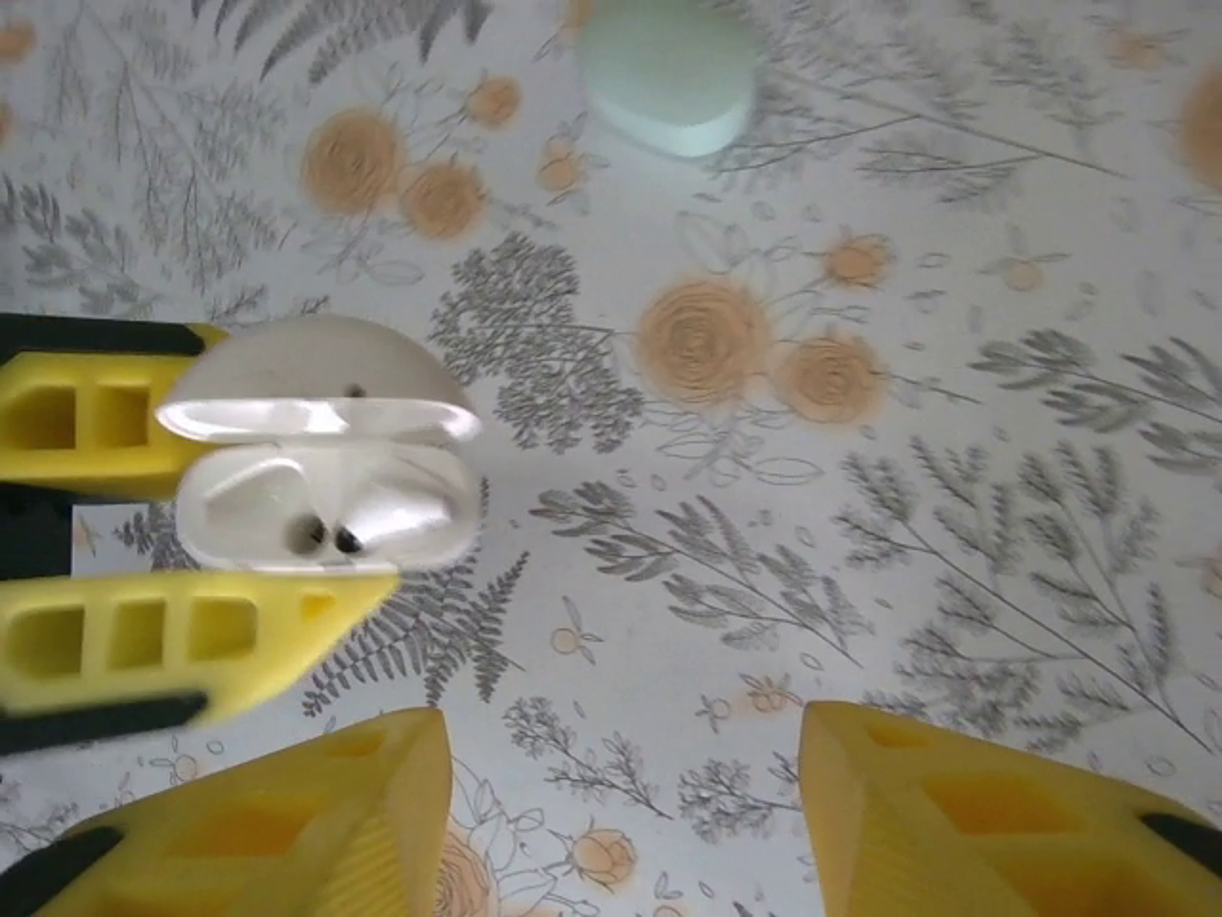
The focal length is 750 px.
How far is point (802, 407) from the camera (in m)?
0.231
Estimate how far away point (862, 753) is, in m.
0.075
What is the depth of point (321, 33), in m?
0.283
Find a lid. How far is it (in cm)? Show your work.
Pixel: (312, 377)
Edges: (177, 381), (448, 376)
Span in pixels = √((448 - 177)² + (381 - 376)²) = 271 px
True span ≈ 4.0 cm
Distance = focal length × true span / span in pixels = 750 × 4.0 / 271 = 11.1 cm
